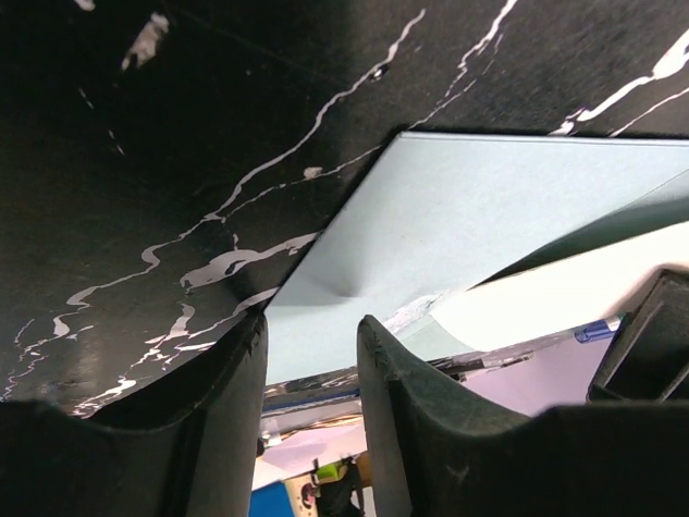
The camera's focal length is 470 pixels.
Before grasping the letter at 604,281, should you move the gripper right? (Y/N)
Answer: Y
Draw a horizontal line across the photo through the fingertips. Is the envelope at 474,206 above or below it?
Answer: above
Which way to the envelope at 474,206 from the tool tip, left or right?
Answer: right
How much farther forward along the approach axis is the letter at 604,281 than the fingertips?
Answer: 26 mm
